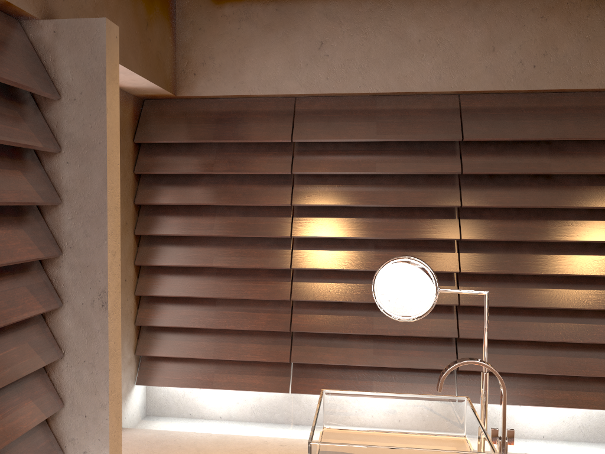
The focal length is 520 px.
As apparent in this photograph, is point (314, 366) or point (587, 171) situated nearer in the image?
point (587, 171)

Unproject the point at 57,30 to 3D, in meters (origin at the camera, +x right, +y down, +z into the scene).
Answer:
(-0.89, -0.71, 1.90)

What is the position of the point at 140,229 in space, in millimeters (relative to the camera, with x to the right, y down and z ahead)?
(-1006, 13, 3250)

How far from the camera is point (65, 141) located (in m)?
1.91

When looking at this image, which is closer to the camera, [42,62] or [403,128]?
[42,62]

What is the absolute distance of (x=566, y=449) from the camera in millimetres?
3037

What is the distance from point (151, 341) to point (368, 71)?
2129mm

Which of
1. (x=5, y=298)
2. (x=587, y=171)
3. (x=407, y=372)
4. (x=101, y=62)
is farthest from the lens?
(x=407, y=372)

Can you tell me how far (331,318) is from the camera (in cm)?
315

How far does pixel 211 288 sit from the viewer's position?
10.6ft

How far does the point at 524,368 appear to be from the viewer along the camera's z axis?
118 inches

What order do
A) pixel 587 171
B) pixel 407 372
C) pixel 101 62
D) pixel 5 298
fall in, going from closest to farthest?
pixel 5 298, pixel 101 62, pixel 587 171, pixel 407 372

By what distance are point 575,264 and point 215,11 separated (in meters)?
2.59

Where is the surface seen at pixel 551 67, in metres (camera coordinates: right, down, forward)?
(1.41, -0.90, 2.97)

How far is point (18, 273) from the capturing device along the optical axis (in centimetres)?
180

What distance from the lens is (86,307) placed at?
1930mm

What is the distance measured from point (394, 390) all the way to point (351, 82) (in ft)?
6.05

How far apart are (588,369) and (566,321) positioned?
0.94ft

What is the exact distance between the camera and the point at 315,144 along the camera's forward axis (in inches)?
125

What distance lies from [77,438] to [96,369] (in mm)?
277

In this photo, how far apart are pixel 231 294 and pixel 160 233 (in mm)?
578

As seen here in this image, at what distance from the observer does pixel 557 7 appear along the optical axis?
2955 mm

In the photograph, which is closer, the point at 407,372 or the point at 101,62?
the point at 101,62
